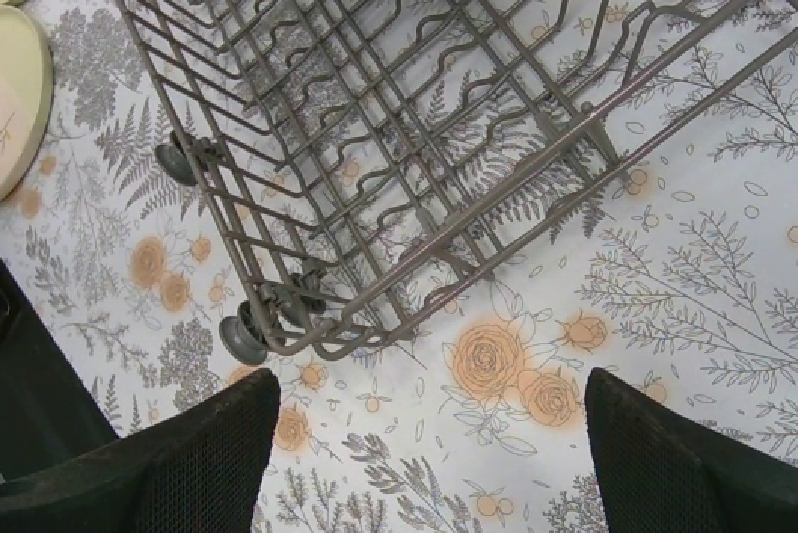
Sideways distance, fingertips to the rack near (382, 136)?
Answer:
33 millimeters left
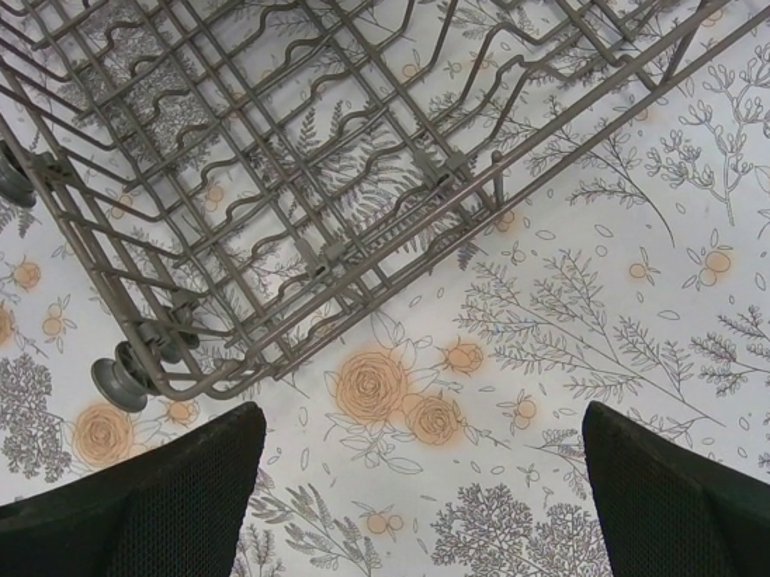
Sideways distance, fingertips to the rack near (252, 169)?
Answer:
101 millimeters left
